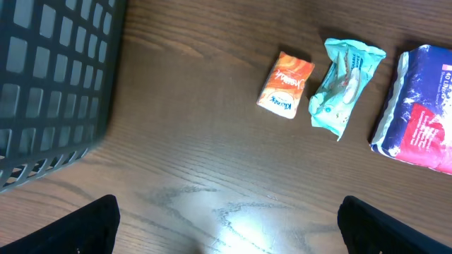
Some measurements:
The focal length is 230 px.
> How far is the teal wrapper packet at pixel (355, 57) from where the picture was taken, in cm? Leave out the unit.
27.1
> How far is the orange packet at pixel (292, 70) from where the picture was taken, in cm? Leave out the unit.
28.3
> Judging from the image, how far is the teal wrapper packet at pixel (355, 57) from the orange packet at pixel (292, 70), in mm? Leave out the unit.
74
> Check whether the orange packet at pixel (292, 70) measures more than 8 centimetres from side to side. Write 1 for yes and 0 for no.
0
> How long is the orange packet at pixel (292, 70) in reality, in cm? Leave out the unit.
7.2
